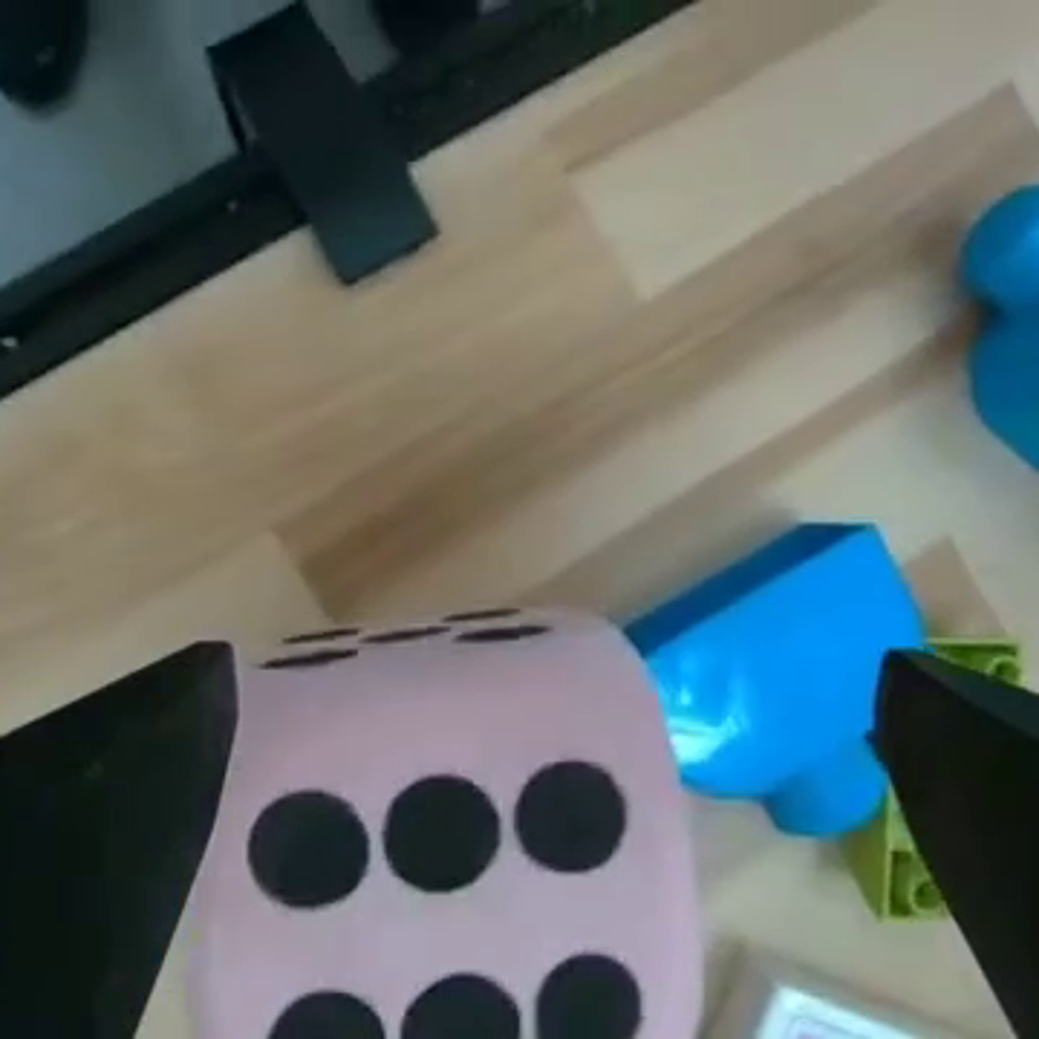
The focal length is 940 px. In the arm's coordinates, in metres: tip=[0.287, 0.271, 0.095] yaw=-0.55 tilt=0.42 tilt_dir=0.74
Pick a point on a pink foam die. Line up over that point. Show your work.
Pink foam die: at (460, 823)
Going straight down, the gripper lands at: (513, 652)
Offset right in the image ≈ -0.010 m
Offset up in the image ≈ -0.025 m
Image right, in the arm's axes = (cos(yaw), sin(yaw)) = (cos(-0.55), sin(-0.55)) = (0.853, -0.523)
Image up, in the arm's axes = (-sin(yaw), cos(yaw)) = (0.523, 0.853)
Move = offset right × image right + offset up × image up = -0.010 × (0.853, -0.523) + (-0.025) × (0.523, 0.853) = (-0.022, -0.016) m
Target = tip + move = (0.287, 0.271) + (-0.022, -0.016) = (0.265, 0.255) m
Distance to move = √((-0.022)² + (-0.016)²) = 0.027 m
Lined up already (within 0.02 m)? 0.027 ≥ 0.02, so no
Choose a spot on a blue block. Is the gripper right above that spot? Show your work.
Blue block: at (777, 679)
Going straight down, the gripper lands at: (513, 652)
Offset right in the image ≈ 0.061 m
Offset up in the image ≈ -0.010 m
Image right, in the arm's axes = (cos(yaw), sin(yaw)) = (cos(-0.55), sin(-0.55)) = (0.853, -0.523)
Image up, in the arm's axes = (-sin(yaw), cos(yaw)) = (0.523, 0.853)
Move = offset right × image right + offset up × image up = 0.061 × (0.853, -0.523) + (-0.010) × (0.523, 0.853) = (0.047, -0.040) m
Target = tip + move = (0.287, 0.271) + (0.047, -0.040) = (0.334, 0.231) m
Distance to move = √(0.047² + (-0.040)²) = 0.062 m
Lined up (within 0.02 m)? 0.062 ≥ 0.02, so no
